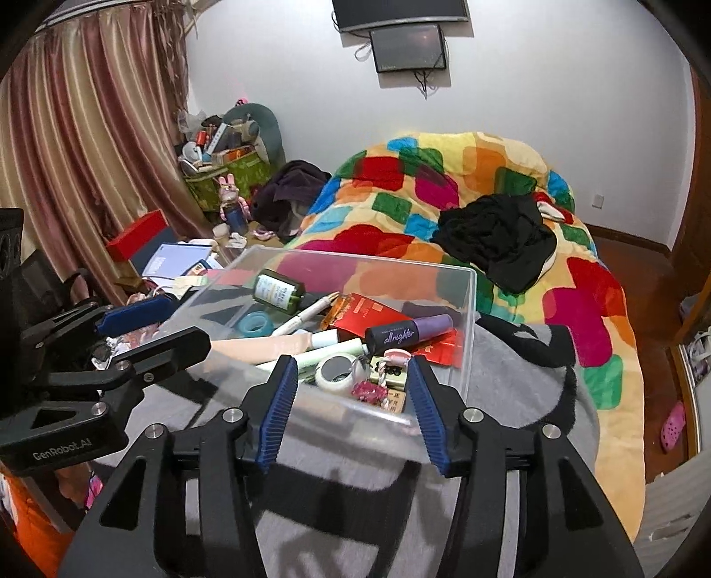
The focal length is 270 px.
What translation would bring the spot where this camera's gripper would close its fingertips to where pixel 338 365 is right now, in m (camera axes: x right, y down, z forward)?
(-0.009, 0.019, 0.084)

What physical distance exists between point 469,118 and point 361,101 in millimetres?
654

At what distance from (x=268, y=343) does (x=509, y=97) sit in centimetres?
170.5

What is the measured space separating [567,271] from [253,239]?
3.570ft

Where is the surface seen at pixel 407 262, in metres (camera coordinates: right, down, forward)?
(0.056, -0.031, 0.257)

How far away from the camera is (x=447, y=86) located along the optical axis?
1.144 meters

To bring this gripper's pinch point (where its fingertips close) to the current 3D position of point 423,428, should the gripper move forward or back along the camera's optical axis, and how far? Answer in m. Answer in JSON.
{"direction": "back", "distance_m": 0.040}

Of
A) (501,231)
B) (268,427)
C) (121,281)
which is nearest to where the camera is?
(268,427)

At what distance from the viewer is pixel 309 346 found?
0.247 m

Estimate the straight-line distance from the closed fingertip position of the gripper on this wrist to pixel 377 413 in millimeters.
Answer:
31

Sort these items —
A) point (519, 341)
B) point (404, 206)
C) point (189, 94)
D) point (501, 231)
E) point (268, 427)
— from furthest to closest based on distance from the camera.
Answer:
1. point (189, 94)
2. point (404, 206)
3. point (501, 231)
4. point (519, 341)
5. point (268, 427)

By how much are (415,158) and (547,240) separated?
0.463 meters

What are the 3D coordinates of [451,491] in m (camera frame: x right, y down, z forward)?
(0.073, 0.140, 0.149)

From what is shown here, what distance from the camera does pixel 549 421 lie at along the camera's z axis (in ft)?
0.550

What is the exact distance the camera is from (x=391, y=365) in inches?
8.72

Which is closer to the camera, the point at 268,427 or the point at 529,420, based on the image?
the point at 268,427

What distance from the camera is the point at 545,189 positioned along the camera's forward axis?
0.660 m

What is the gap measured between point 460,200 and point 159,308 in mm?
796

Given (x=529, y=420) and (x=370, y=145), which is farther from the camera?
(x=370, y=145)

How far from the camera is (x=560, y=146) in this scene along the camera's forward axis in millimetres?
1093

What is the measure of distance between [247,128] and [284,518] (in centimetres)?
197.7

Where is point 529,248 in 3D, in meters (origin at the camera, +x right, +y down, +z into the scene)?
(0.414, -0.107, 0.526)

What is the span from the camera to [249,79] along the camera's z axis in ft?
4.564

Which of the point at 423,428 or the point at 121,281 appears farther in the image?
the point at 121,281

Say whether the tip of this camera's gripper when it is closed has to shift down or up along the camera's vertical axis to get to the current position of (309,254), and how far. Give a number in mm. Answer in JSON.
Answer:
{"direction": "up", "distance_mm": 81}

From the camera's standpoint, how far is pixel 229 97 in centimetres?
150.8

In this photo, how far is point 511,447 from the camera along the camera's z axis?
0.063 meters
